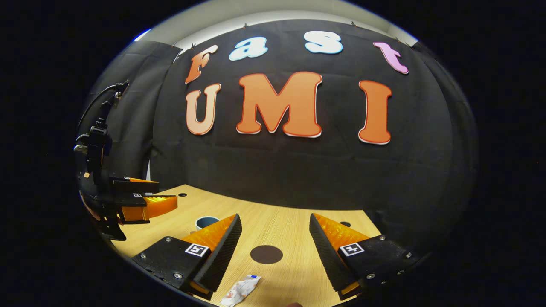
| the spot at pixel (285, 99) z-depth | 52.4 centimetres |
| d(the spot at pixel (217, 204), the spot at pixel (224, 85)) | 70.0 centimetres |
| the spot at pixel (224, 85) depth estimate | 60.8 centimetres |
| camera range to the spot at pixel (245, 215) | 51.7 centimetres |
